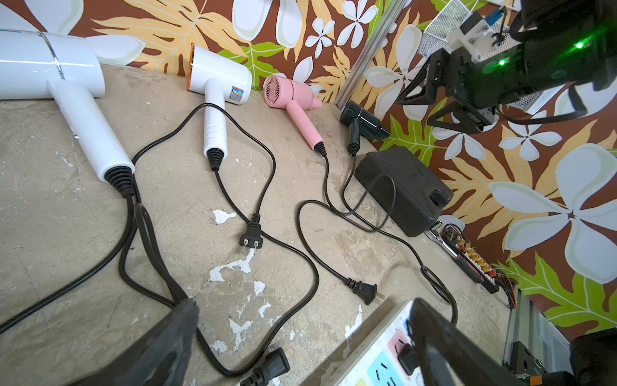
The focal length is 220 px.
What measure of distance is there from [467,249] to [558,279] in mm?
210

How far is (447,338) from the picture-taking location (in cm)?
7.2

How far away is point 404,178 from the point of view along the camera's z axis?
1.576 ft

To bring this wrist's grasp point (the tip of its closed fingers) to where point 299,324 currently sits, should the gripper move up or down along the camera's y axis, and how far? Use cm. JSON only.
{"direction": "down", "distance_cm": 9.1}

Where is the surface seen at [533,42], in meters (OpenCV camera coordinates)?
(0.247, -0.150, 0.233)

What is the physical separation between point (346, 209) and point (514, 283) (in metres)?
0.509

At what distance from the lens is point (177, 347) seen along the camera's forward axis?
0.082m

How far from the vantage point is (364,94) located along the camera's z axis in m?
0.785

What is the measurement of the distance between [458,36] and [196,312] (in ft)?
1.471

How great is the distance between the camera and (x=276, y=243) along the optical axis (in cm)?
29.4

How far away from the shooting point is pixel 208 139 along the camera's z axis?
1.049 feet

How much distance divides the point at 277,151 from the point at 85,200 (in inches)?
11.20

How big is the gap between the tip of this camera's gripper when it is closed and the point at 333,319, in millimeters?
198

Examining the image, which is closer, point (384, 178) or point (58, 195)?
point (58, 195)

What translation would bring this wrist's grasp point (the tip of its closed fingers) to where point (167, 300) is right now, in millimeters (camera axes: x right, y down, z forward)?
(-128, 45, 103)

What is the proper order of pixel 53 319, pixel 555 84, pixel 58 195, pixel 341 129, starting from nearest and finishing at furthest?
pixel 53 319, pixel 58 195, pixel 555 84, pixel 341 129

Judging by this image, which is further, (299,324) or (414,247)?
(414,247)

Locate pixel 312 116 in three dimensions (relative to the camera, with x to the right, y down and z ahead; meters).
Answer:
(0.019, -0.197, 0.625)

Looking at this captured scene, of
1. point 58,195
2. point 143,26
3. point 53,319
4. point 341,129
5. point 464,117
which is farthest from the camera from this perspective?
point 341,129

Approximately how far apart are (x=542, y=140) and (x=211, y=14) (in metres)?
0.750

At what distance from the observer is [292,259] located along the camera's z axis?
0.957ft

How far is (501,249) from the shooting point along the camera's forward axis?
56.1cm

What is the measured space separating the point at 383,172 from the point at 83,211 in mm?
464

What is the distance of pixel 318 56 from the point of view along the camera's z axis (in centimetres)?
65.2

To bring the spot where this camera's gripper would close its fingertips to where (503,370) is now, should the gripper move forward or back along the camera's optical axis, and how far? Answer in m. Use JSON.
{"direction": "back", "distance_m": 0.035}

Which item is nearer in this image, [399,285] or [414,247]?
[399,285]

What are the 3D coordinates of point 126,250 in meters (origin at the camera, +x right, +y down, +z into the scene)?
(-0.172, 0.054, 0.206)
